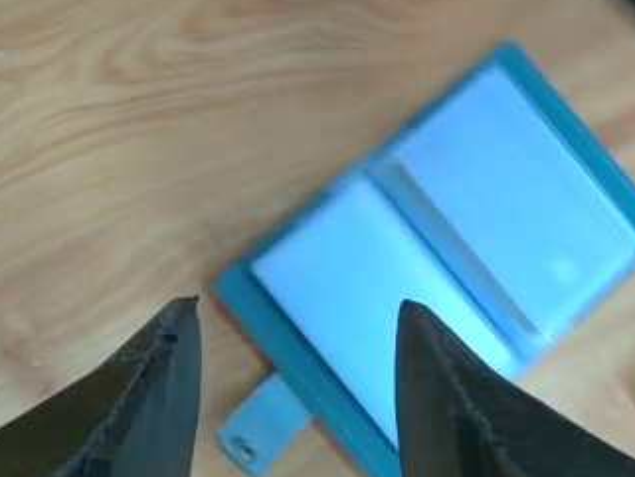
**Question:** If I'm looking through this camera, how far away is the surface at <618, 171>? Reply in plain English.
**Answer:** The surface at <618, 171> sits about 34.7 centimetres away.

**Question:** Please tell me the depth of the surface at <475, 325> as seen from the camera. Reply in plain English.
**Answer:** Depth: 33.0 centimetres.

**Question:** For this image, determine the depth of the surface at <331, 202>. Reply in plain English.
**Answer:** The depth is 32.7 centimetres.

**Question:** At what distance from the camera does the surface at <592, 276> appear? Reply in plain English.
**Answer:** Around 33.5 centimetres.

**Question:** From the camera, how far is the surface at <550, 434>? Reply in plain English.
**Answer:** It's 9.1 centimetres away.

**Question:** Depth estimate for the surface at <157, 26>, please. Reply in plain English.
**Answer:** 33.6 centimetres, roughly.

